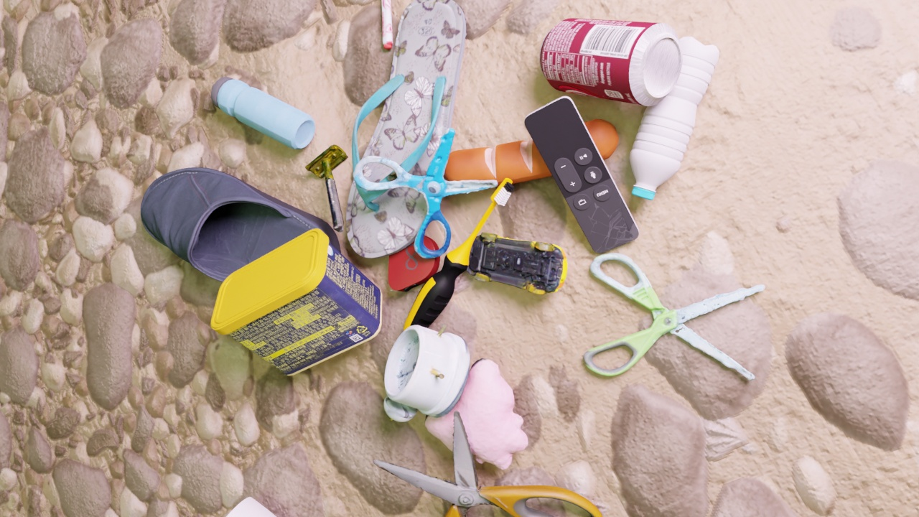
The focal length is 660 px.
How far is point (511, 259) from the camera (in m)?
0.614
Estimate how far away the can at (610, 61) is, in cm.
55.5
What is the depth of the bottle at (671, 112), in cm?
56.8
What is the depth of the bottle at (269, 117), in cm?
71.5
